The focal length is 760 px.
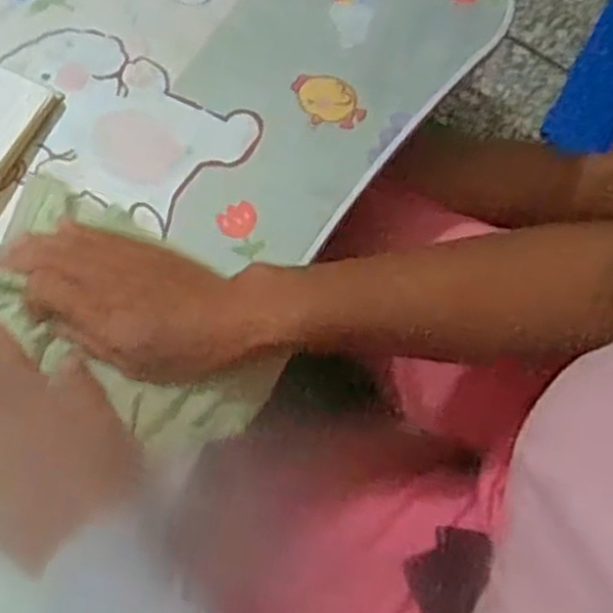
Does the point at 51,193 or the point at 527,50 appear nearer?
the point at 51,193

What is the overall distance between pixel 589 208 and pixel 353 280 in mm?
315

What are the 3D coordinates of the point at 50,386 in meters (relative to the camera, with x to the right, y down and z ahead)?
(-0.153, 0.048, 0.444)

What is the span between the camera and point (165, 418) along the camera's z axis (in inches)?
17.48

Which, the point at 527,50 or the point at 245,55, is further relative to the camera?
the point at 527,50

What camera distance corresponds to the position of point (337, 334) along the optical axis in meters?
0.458

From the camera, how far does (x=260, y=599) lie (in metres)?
0.534

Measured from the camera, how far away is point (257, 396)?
45.4 cm

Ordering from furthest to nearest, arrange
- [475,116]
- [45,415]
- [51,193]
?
[475,116], [51,193], [45,415]

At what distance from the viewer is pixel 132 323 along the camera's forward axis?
1.471 ft

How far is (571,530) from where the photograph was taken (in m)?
0.310

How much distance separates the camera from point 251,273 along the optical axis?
0.455 m

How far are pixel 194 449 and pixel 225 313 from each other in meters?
0.080

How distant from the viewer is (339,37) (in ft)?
1.778

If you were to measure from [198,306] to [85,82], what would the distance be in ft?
0.642

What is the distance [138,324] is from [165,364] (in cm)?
2.9

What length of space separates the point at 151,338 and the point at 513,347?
206 millimetres

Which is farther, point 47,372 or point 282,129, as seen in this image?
point 282,129

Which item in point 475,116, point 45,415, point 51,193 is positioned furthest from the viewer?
point 475,116

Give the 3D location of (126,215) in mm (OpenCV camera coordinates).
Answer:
(-120, -60, 493)

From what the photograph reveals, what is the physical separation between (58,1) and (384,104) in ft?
0.838

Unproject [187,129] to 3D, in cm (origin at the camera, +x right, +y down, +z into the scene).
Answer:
(-8.3, -12.4, 51.7)

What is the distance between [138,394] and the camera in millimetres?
445
